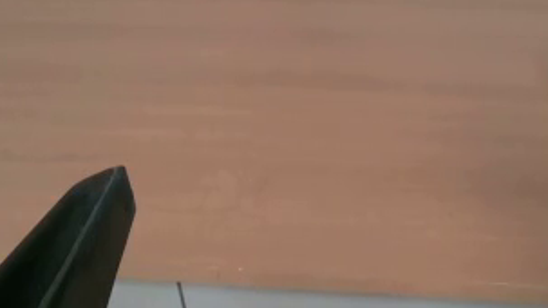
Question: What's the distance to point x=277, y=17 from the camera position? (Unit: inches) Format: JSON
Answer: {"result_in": 28.6}

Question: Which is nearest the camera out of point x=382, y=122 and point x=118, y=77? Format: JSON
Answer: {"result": "point x=382, y=122"}

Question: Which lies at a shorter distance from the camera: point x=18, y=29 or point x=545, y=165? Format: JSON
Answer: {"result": "point x=545, y=165"}

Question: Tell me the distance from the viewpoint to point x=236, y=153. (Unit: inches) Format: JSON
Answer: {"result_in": 19.3}

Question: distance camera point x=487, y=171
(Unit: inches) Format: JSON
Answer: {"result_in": 18.3}

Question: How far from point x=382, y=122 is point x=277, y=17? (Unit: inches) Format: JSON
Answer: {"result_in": 10.2}

